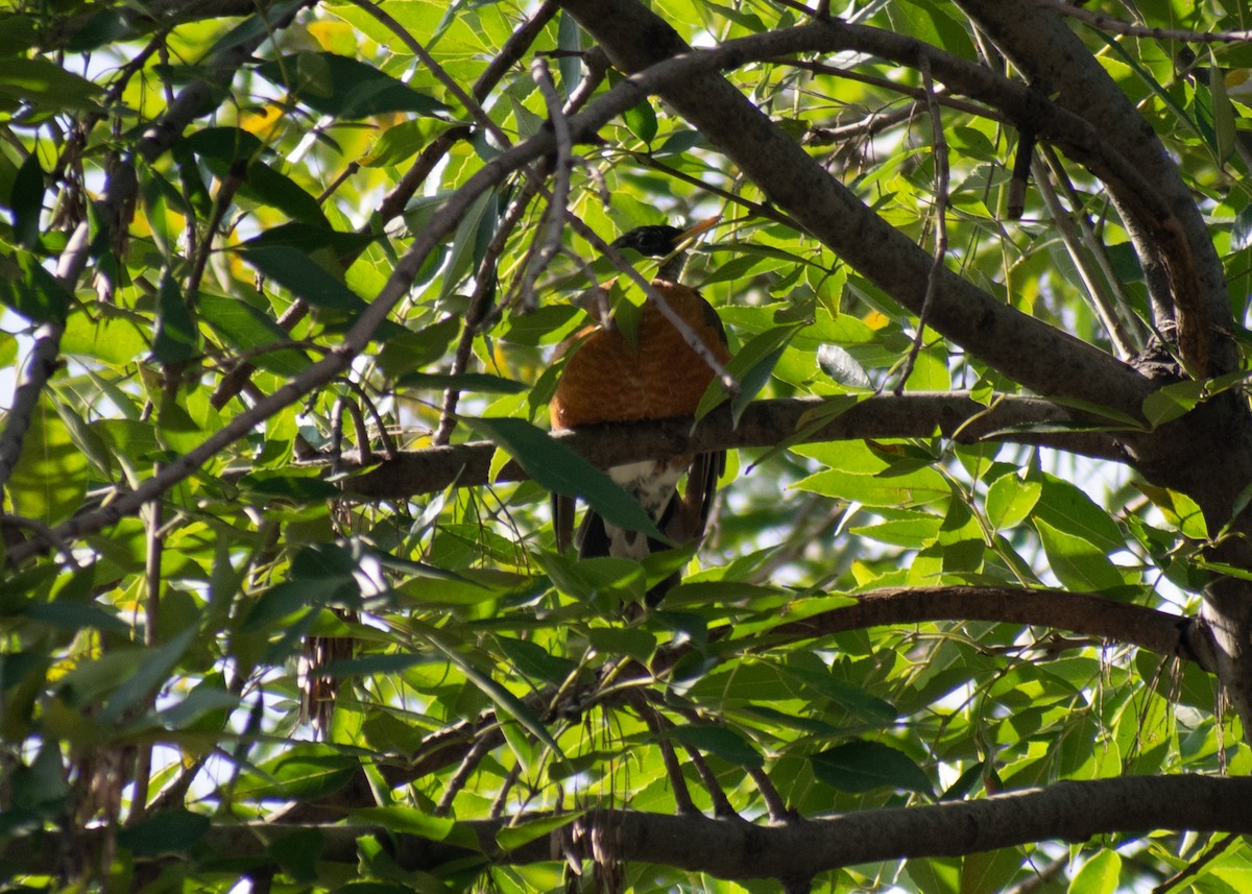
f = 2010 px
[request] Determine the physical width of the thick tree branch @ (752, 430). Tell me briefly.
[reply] Just about 2.2 cm.
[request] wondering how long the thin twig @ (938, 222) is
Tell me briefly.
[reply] Around 16.3 cm long.
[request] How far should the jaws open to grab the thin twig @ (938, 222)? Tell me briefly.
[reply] Somewhere near 0.5 cm.
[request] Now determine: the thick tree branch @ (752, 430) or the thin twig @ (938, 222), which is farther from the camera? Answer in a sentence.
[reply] It would be the thick tree branch.
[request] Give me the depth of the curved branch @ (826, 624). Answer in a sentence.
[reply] The camera is 116.5 cm from the curved branch @ (826, 624).
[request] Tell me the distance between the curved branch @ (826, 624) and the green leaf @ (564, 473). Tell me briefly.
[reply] Close to 37.4 cm.
